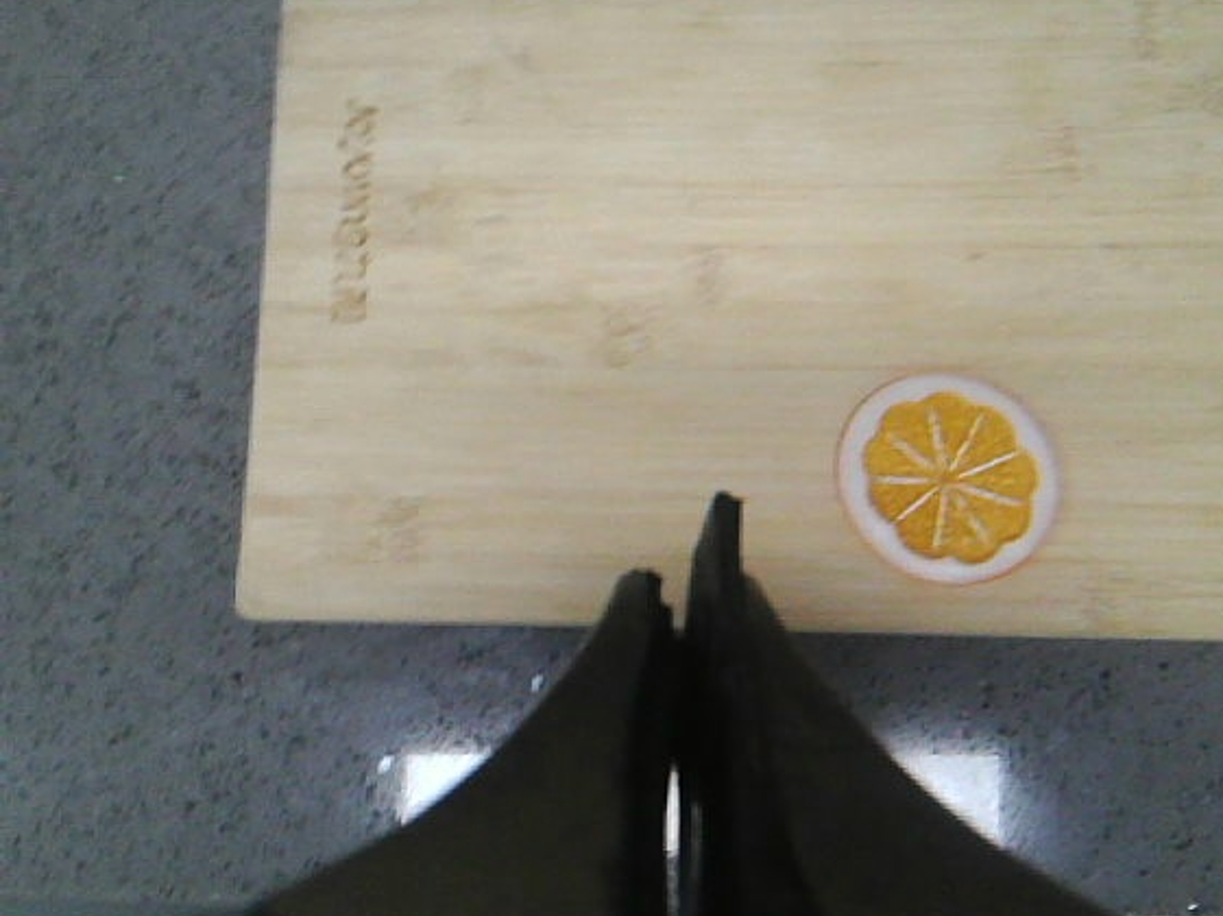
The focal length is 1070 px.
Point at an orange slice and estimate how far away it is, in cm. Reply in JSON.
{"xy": [947, 469], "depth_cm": 28.9}
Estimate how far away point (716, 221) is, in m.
0.311
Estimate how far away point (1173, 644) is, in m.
0.299
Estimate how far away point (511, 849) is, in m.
0.067
